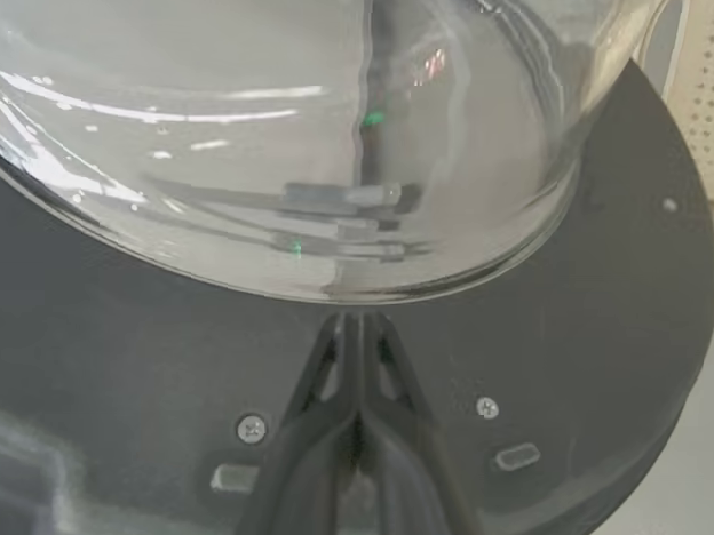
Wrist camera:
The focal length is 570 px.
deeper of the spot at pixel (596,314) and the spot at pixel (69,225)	spot at pixel (596,314)
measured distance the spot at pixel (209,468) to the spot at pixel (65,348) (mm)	43
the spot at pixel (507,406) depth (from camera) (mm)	152
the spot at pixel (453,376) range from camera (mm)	152
